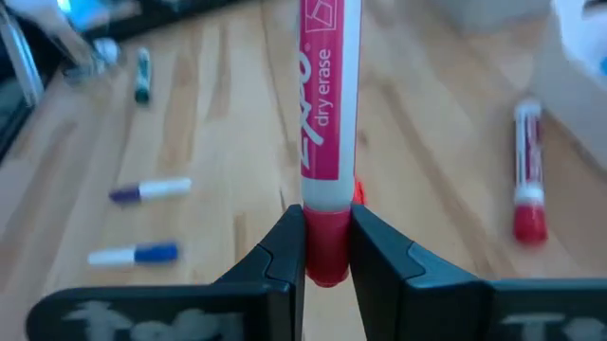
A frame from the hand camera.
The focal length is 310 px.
**What is the depth value of the barrel located at (329,86)? In centimetres, please. Tell me briefly.**
Roughly 8.2 centimetres.

**How far back from the lens is the spot at (163,260)? In centimetres, please. Tell me briefly.**
Close to 25.5 centimetres.

**Is the distance from the camera to the spot at (471,154) smaller than the distance from the camera to the spot at (386,278)? True or false?**
false

**the depth at the spot at (415,182)? In centimetres, please. Tell me briefly.**
Roughly 24.8 centimetres from the viewpoint.

